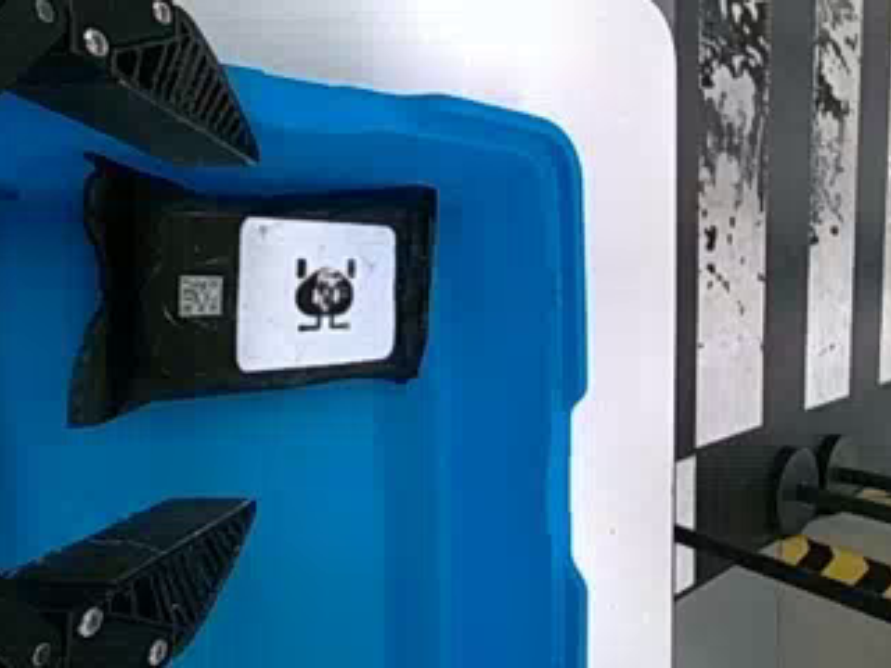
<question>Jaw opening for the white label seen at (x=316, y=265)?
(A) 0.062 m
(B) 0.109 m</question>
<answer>A</answer>
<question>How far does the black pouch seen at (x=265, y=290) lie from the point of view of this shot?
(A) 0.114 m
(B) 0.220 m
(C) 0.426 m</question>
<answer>B</answer>
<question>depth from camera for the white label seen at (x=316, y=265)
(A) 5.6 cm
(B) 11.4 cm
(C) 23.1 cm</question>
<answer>C</answer>
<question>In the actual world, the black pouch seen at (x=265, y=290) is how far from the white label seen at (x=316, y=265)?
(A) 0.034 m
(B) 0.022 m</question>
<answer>B</answer>
